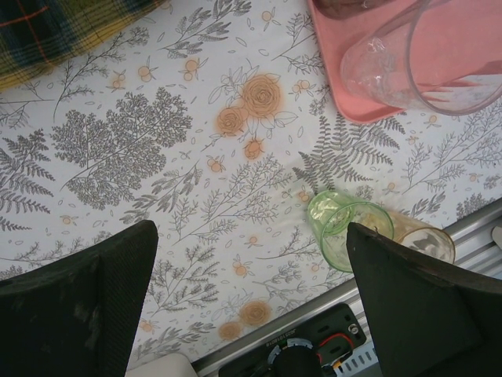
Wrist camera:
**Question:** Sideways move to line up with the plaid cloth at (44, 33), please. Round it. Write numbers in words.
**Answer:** Left by eighteen centimetres

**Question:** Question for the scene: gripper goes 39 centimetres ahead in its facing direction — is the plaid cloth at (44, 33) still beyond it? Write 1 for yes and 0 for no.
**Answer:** 0

